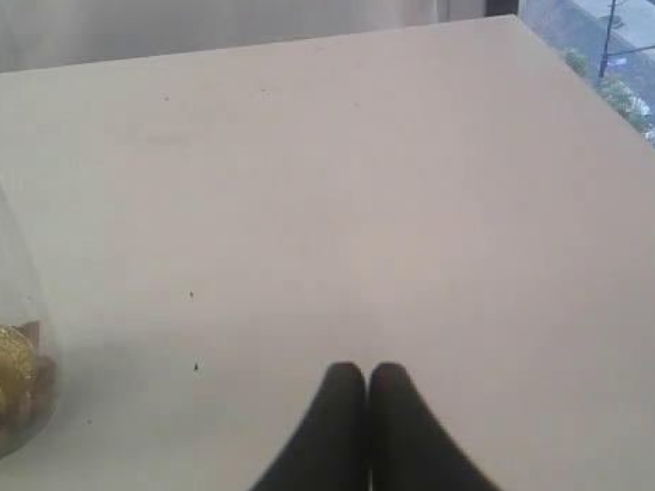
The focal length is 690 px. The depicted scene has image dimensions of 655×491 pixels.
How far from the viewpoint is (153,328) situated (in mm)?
389

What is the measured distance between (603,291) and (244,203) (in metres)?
0.24

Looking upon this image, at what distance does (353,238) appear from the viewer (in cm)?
44.1

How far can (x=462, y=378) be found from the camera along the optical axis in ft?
1.11

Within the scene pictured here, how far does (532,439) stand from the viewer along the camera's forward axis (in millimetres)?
305

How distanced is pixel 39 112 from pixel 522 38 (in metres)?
0.47

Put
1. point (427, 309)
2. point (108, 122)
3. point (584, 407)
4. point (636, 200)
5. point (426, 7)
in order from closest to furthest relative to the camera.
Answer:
point (584, 407) < point (427, 309) < point (636, 200) < point (108, 122) < point (426, 7)

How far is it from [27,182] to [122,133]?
0.09 metres

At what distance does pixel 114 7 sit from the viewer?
2.643ft

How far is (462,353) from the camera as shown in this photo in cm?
35.2

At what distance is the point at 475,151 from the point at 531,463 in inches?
11.02

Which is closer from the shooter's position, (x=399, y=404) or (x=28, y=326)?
(x=399, y=404)

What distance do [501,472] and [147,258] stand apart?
0.844 feet

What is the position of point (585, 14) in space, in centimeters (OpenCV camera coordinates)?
(89.7, -80.2, 239.5)

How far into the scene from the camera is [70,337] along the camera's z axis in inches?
15.27

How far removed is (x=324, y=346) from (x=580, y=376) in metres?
0.13

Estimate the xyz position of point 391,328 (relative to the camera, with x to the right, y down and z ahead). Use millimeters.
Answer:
(34, 45, 371)

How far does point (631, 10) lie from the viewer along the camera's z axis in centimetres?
237.7

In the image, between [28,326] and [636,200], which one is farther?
[636,200]

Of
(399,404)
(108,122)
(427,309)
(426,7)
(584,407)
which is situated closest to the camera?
(399,404)

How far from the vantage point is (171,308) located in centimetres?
40.1

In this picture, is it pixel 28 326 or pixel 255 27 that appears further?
pixel 255 27

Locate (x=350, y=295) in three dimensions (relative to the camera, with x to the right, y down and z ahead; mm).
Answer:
(13, 29, 396)
